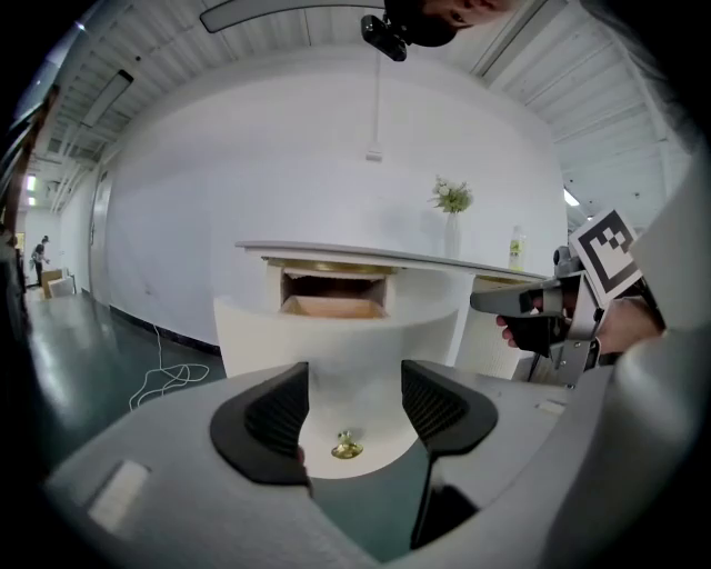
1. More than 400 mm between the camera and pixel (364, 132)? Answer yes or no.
Yes
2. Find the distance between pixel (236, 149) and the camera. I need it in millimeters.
729 mm from the camera.
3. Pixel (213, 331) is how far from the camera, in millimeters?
It's about 906 mm away.
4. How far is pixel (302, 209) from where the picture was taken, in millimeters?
Roughly 818 mm.
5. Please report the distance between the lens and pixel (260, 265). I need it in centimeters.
I'd estimate 85.4 cm.
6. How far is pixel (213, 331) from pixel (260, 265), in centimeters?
~60.0 cm
